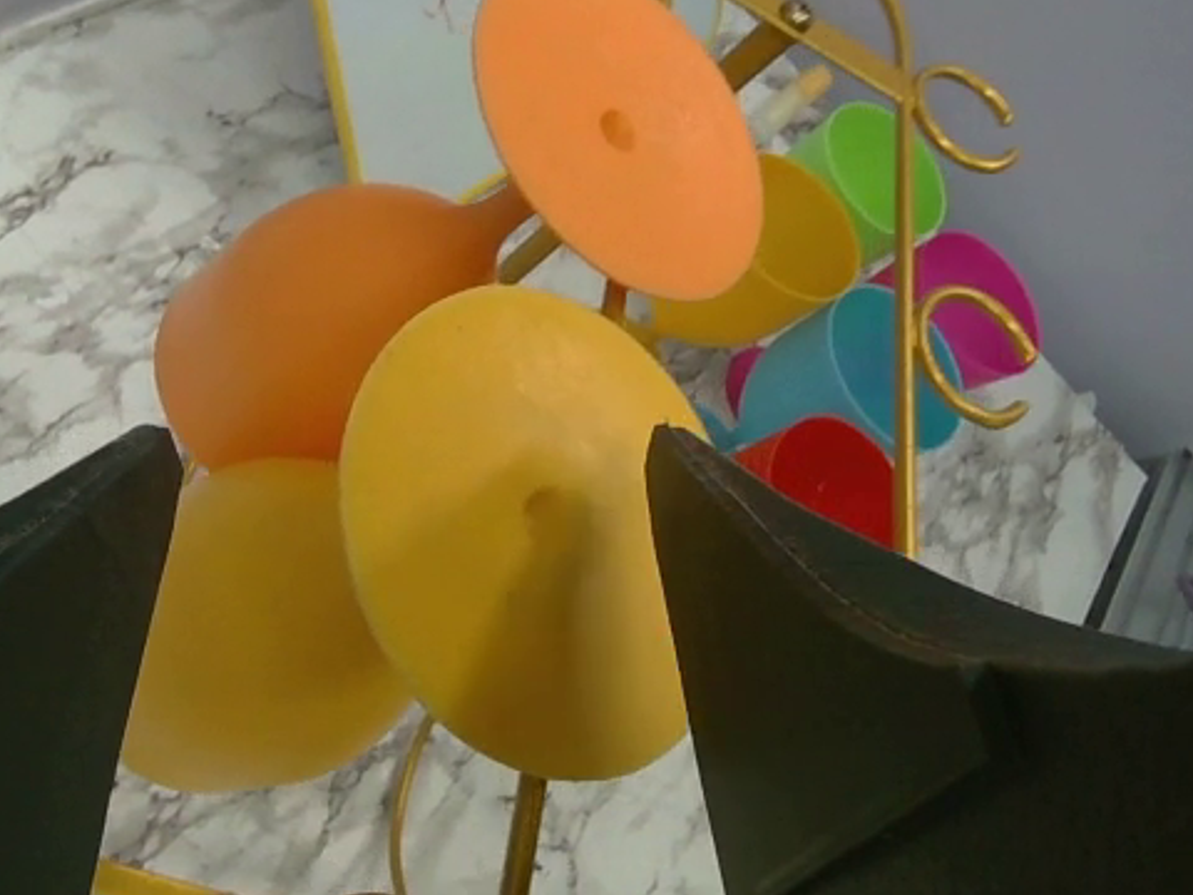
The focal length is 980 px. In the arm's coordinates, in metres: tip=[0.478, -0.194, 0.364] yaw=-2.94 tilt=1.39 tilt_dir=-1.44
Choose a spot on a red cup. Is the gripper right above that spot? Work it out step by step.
Red cup: at (826, 463)
Going straight down, the gripper lands at: (411, 448)
Gap right in the picture ≈ 0.277 m
Gap up in the picture ≈ 0.106 m
Picture right, in the arm's axes = (cos(yaw), sin(yaw)) = (cos(-2.94), sin(-2.94)) = (-0.980, -0.200)
Picture up, in the arm's axes = (-sin(yaw), cos(yaw)) = (0.200, -0.980)
Move = gap right × picture right + gap up × picture up = 0.277 × (-0.980, -0.200) + 0.106 × (0.200, -0.980) = (-0.250, -0.159) m
Target = tip + move = (0.478, -0.194) + (-0.250, -0.159) = (0.228, -0.353) m
Length of the move = √((-0.250)² + (-0.159)²) = 0.296 m
Lined up (within 0.02 m)? 0.296 ≥ 0.02, so no
